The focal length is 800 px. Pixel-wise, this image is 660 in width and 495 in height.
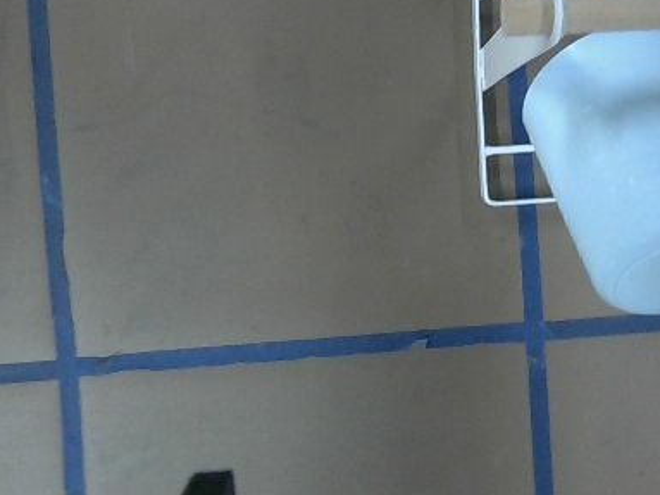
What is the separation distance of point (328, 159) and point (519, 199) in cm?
9.9

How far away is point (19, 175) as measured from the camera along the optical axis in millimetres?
419

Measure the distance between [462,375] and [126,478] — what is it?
0.179 meters

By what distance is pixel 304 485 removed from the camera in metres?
0.423

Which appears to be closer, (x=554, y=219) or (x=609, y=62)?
(x=609, y=62)

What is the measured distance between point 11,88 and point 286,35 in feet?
0.460

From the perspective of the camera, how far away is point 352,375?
1.366 ft

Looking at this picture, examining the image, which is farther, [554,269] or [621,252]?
[554,269]

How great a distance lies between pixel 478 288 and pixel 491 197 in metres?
0.047

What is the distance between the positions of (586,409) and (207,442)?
0.640 feet

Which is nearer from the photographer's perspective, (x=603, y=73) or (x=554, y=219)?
(x=603, y=73)

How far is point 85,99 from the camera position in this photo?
413 mm

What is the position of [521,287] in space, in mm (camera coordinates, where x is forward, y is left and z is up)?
(406, -98, -21)

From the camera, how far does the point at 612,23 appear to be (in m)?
0.224

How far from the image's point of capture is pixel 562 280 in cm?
40.4

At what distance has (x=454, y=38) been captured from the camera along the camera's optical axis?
39.6cm

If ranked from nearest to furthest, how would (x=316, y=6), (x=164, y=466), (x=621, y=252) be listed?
1. (x=621, y=252)
2. (x=316, y=6)
3. (x=164, y=466)

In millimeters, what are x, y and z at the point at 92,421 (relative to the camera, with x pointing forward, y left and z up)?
(428, 119, -88)

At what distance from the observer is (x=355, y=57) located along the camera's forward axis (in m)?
0.401

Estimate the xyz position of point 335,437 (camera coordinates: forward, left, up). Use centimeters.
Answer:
(42.0, -0.3, -9.7)

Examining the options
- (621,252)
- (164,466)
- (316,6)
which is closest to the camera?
(621,252)

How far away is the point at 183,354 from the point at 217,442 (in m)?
0.048

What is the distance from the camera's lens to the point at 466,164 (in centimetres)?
40.2
